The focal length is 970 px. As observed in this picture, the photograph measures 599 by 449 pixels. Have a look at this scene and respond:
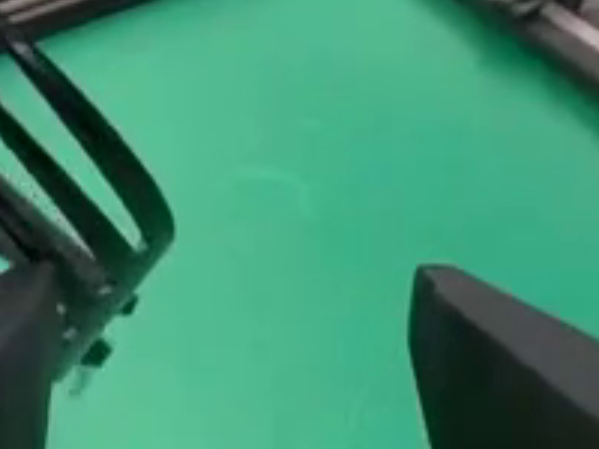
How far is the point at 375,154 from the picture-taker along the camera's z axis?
20.35 inches

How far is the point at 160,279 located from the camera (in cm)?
45.0

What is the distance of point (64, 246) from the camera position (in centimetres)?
16.7

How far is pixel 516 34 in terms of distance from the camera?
1.918 feet

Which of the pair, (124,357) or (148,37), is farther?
(148,37)

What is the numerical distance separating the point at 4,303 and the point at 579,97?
0.50 m

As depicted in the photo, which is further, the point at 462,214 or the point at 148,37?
the point at 148,37

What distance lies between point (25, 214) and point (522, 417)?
10.6 centimetres

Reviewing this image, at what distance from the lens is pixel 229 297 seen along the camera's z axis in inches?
17.57

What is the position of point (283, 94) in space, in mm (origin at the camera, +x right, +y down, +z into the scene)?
(-11, -73, 547)

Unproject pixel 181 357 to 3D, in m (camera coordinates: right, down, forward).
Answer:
(-0.052, 0.056, 0.421)

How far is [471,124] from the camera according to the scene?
53.8cm

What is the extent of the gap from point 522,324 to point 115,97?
46.8 centimetres

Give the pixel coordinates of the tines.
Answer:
[118,151]

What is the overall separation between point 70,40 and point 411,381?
11.66 inches

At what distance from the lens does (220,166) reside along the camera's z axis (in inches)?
19.89

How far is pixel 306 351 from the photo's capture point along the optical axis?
0.43m

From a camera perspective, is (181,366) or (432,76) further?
(432,76)
